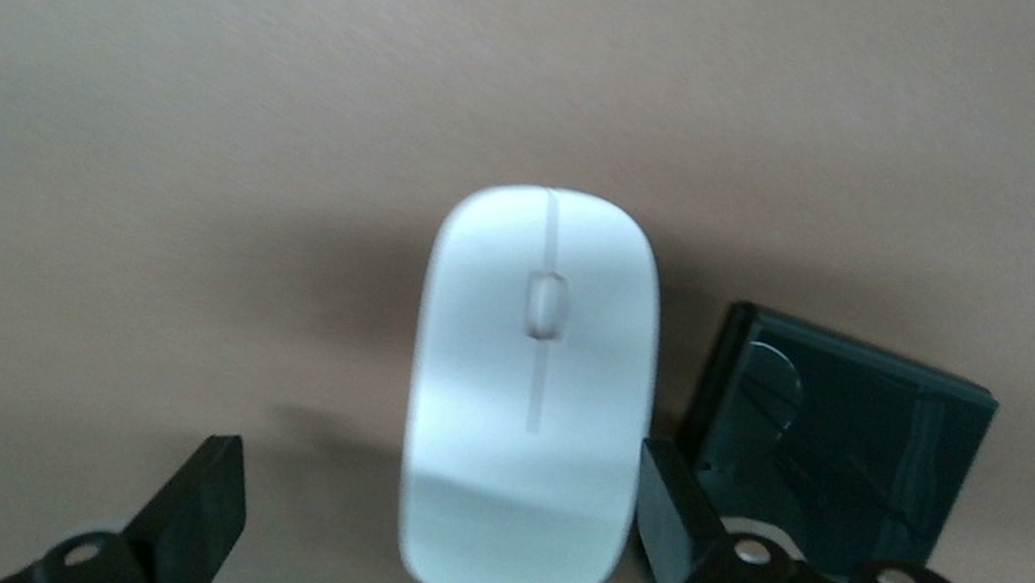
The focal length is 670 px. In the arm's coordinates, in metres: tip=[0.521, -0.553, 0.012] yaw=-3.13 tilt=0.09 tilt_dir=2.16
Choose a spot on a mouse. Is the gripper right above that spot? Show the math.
Mouse: at (540, 313)
Spot straight below the gripper: (443, 442)
Offset right in the image ≈ 0.024 m
Offset up in the image ≈ 0.035 m
Image right, in the arm's axes = (cos(yaw), sin(yaw)) = (cos(-3.13), sin(-3.13)) = (-1.000, -0.012)
Image up, in the arm's axes = (-sin(yaw), cos(yaw)) = (0.012, -1.000)
Move = offset right * image right + offset up * image up = 0.024 * (-1.000, -0.012) + 0.035 * (0.012, -1.000) = (-0.024, -0.035) m
Goal = tip + move = (0.521, -0.553) + (-0.024, -0.035) = (0.497, -0.588) m
Length of the move = sqrt((-0.024)^2 + (-0.035)^2) = 0.042 m
Lined up (within 0.02 m)? 0.042 >= 0.02, so no
